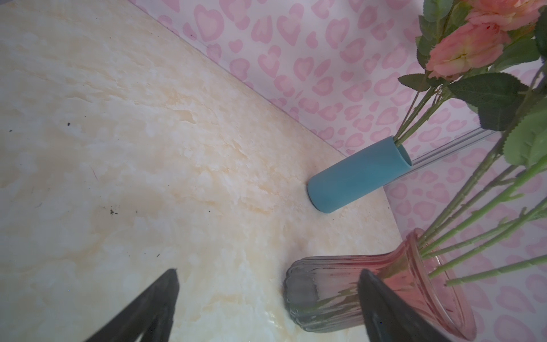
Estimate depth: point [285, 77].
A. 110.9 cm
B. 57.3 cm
B
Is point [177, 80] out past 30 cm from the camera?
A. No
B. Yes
B
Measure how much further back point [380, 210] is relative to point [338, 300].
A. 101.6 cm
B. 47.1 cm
B
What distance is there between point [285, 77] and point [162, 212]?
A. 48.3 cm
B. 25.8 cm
A
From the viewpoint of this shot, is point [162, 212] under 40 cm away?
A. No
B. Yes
B
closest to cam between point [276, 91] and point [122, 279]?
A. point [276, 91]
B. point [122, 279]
B
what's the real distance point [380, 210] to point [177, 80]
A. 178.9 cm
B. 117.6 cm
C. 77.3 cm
C
